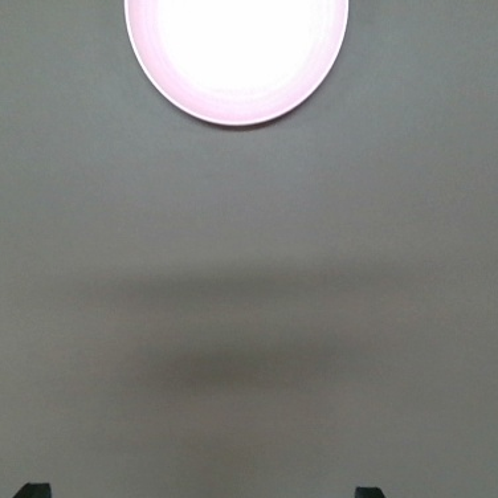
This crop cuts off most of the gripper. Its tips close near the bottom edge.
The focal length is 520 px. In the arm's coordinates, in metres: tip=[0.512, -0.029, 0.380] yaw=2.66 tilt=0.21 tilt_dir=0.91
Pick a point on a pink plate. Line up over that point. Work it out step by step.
Pink plate: pixel (237, 50)
Where the gripper would land: (240, 254)
Gap right in the picture ≈ 0.000 m
Gap up in the picture ≈ 0.192 m
Picture right, in the arm's axes = (cos(yaw), sin(yaw)) = (cos(2.66), sin(2.66)) = (-0.886, 0.463)
Picture up, in the arm's axes = (-sin(yaw), cos(yaw)) = (-0.463, -0.886)
Move = gap right * picture right + gap up * picture up = 0.000 * (-0.886, 0.463) + 0.192 * (-0.463, -0.886) = (-0.089, -0.170) m
Goal = tip + move = (0.512, -0.029) + (-0.089, -0.170) = (0.423, -0.199) m
Length of the move = sqrt((-0.089)^2 + (-0.170)^2) = 0.192 m
Lined up before the move (within 0.02 m)? 0.192 >= 0.02, so no
